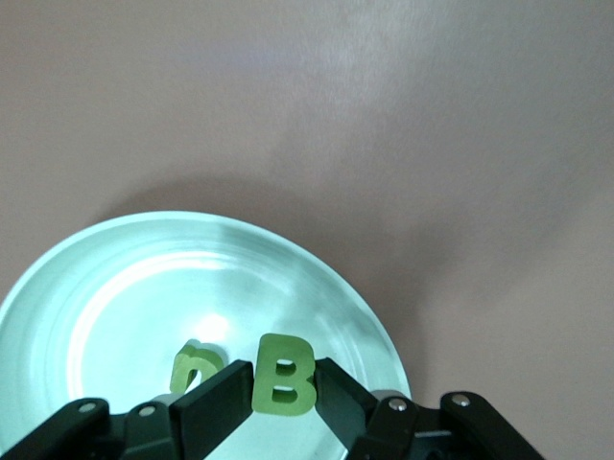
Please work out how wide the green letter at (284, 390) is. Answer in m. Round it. 0.02m.
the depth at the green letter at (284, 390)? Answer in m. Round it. 0.14m.
